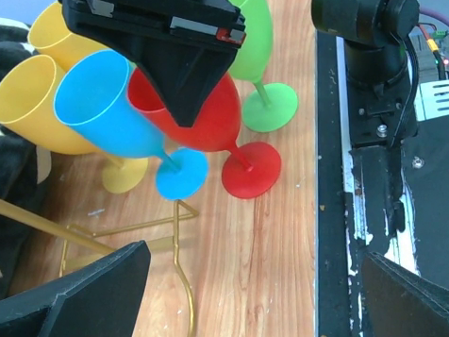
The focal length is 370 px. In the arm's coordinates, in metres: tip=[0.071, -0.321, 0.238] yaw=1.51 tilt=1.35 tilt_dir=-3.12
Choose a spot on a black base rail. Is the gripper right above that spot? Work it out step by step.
Black base rail: at (363, 216)
Going straight down, the gripper lands at: (338, 334)
Error right in the image ≈ 0.035 m
Error up in the image ≈ 0.112 m
Image right, in the arm's axes = (cos(yaw), sin(yaw)) = (cos(1.51), sin(1.51)) = (0.061, 0.998)
Image up, in the arm's axes = (-sin(yaw), cos(yaw)) = (-0.998, 0.061)
Move = error right × image right + error up × image up = 0.035 × (0.061, 0.998) + 0.112 × (-0.998, 0.061) = (-0.110, 0.042) m
Goal = tip + move = (0.071, -0.321) + (-0.110, 0.042) = (-0.039, -0.279) m
Length of the move = √((-0.110)² + 0.042²) = 0.118 m
Lined up (within 0.02 m)? 0.118 ≥ 0.02, so no
